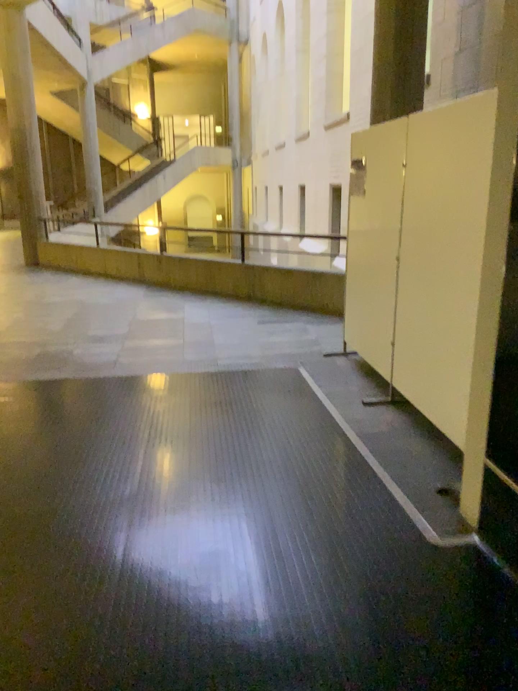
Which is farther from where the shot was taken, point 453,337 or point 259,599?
point 453,337

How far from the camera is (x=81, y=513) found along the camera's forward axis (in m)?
2.48

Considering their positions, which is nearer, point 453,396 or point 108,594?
point 108,594

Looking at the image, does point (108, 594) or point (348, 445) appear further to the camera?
point (348, 445)

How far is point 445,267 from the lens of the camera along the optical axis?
319cm

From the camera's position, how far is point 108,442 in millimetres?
3242

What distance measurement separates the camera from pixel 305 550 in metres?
2.19

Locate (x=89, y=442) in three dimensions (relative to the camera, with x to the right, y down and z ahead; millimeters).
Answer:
(-954, 592, 3232)

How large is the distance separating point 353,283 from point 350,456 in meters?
2.07

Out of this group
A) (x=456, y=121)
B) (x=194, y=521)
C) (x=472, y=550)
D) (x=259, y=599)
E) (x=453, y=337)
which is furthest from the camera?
(x=453, y=337)

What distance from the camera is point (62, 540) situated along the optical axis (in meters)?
2.28

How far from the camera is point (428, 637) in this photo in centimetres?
172

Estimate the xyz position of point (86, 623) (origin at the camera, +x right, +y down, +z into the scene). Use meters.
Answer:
(-0.54, 0.90, 1.80)

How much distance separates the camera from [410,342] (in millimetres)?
3730

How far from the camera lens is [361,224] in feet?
15.0

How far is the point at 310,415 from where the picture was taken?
3705 mm

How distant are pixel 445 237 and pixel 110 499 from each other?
221cm

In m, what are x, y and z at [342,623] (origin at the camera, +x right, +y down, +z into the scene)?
(0.26, 0.89, 1.78)

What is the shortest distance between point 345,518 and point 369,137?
307 cm

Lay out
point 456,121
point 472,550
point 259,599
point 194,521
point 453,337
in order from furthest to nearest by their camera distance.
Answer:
1. point 453,337
2. point 456,121
3. point 194,521
4. point 472,550
5. point 259,599

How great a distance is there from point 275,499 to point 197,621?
85cm

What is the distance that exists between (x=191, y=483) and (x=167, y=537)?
0.48 m

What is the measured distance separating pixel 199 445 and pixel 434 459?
4.40 ft
